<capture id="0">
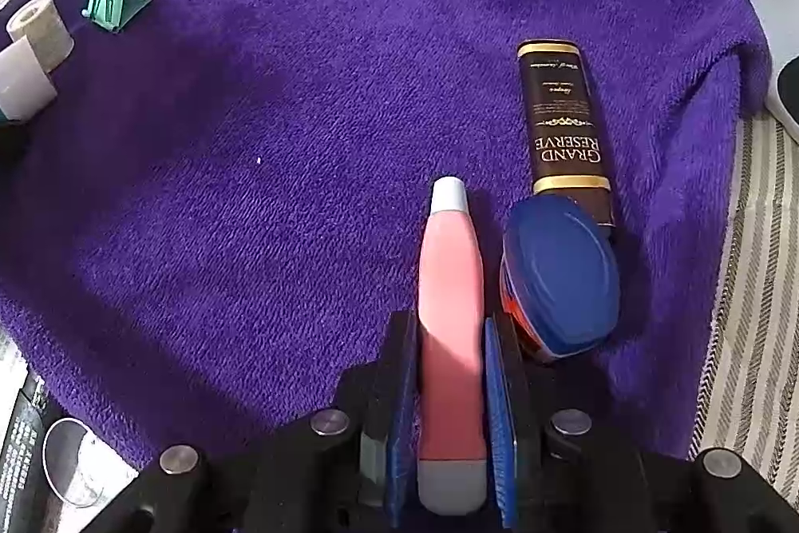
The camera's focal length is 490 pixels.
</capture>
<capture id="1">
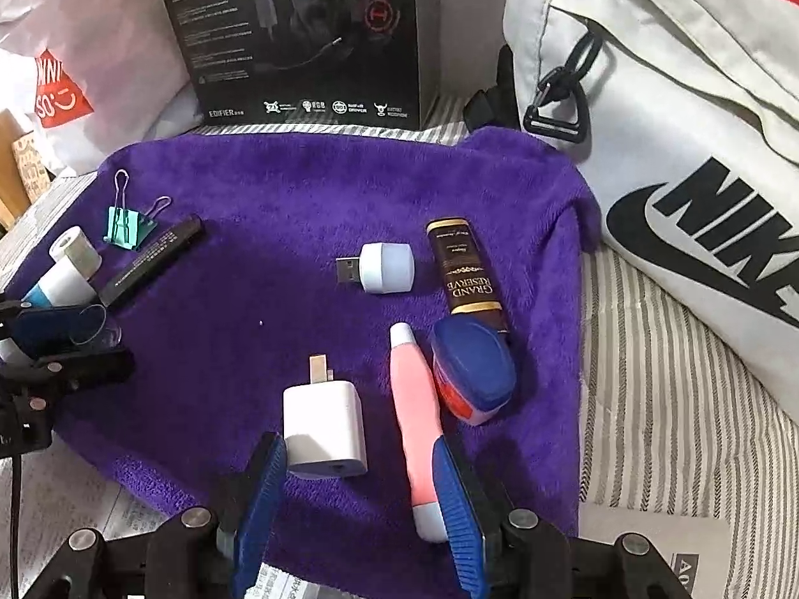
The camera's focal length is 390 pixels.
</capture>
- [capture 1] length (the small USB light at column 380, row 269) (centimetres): 3.6
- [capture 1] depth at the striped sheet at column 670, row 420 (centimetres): 13.8
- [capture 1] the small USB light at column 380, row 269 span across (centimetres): 2.3
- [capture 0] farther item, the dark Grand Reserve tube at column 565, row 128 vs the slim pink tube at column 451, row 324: dark Grand Reserve tube
